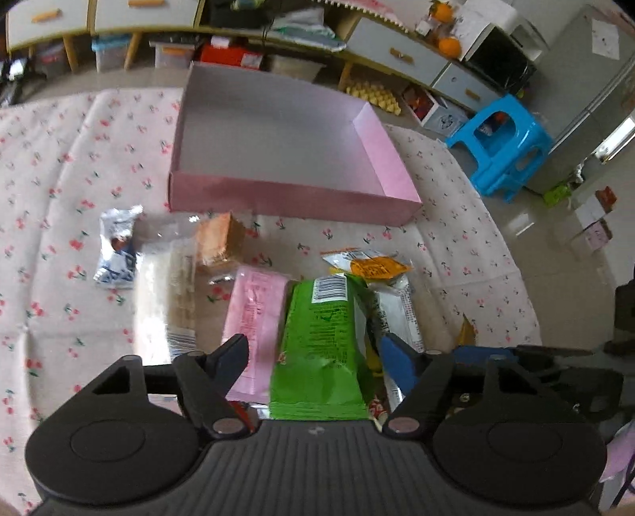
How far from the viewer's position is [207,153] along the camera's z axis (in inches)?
10.71

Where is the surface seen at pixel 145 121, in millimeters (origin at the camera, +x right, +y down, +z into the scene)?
(-188, -152, 261)

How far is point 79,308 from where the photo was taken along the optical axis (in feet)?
0.518

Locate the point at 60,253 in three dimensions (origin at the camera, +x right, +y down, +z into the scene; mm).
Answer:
(-200, -6, 167)

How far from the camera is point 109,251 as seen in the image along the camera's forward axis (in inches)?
6.91

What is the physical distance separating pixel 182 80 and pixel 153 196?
0.886 m

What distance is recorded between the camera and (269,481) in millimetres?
42

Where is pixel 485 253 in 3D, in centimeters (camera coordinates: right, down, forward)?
(24.7, -0.8, 38.6)

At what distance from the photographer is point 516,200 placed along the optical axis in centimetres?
146.4

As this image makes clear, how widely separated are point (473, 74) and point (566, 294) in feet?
4.354

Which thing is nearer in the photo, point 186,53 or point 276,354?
point 276,354

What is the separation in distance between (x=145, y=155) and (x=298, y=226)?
0.553 feet

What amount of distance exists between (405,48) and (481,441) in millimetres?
1286

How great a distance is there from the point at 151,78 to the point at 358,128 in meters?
0.861

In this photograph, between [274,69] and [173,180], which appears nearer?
[173,180]

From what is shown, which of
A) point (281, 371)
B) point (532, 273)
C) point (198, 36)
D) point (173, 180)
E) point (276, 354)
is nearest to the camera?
point (281, 371)

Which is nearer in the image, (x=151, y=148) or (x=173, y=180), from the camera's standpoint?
(x=173, y=180)

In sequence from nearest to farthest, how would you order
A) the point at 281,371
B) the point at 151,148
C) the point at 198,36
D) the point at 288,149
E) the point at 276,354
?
the point at 281,371 → the point at 276,354 → the point at 151,148 → the point at 288,149 → the point at 198,36

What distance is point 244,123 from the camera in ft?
1.041

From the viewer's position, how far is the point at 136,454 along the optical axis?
0.042 m

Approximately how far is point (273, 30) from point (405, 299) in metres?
1.010

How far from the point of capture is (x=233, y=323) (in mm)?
173

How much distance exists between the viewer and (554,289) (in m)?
1.230
